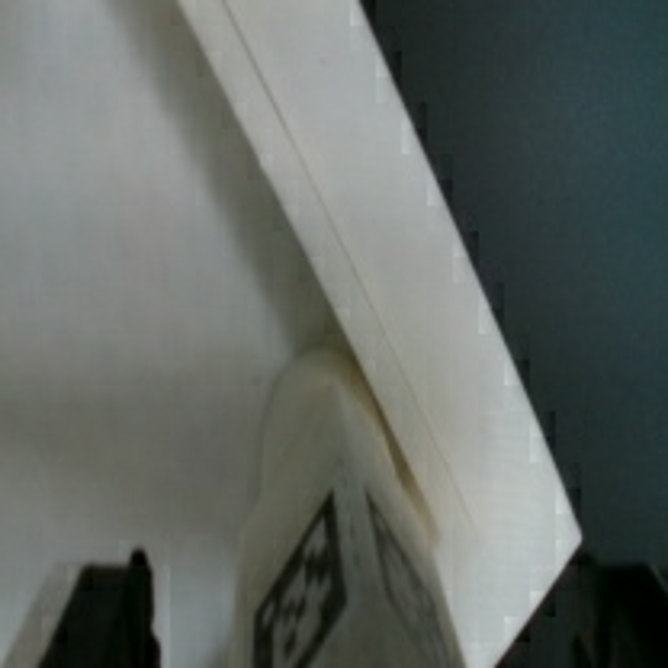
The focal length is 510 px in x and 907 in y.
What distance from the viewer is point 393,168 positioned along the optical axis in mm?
106

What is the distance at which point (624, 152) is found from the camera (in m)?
0.142

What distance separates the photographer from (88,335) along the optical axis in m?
0.129

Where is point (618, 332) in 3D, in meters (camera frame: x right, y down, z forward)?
(0.084, 0.000, 0.151)

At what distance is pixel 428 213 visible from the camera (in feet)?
0.354

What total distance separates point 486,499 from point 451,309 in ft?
0.093

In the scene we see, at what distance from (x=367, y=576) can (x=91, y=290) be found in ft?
0.291

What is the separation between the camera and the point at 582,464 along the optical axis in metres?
0.156

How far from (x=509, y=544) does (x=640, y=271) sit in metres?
0.066

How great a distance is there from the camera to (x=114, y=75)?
0.120m

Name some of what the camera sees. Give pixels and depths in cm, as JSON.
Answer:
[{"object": "held leg", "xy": [335, 537], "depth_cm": 8.4}]

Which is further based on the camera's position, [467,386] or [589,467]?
[589,467]

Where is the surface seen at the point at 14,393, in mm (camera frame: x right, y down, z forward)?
(-82, 9, 130)

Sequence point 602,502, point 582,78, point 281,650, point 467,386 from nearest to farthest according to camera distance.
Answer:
1. point 281,650
2. point 467,386
3. point 582,78
4. point 602,502

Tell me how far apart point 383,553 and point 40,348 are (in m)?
0.097

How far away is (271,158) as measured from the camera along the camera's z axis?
4.02 inches

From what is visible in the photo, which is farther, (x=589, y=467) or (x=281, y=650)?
(x=589, y=467)

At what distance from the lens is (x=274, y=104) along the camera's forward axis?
0.101 m
